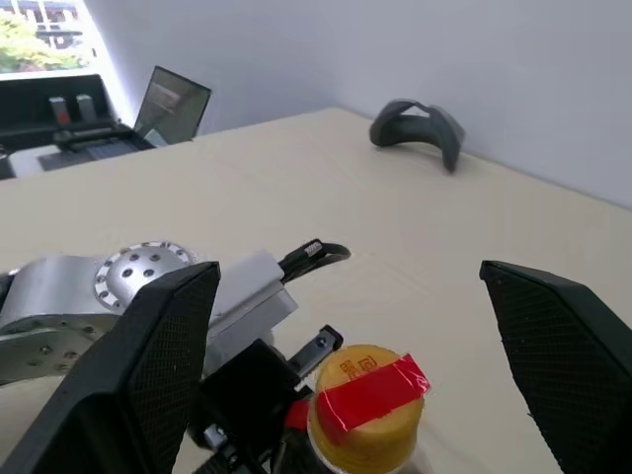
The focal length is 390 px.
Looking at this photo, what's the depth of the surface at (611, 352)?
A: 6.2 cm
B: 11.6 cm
A
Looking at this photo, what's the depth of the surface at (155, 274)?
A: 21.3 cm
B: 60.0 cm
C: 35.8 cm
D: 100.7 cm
A
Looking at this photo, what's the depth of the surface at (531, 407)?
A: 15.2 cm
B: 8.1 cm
B
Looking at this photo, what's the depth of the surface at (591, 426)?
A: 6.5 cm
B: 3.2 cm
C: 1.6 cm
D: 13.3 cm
A
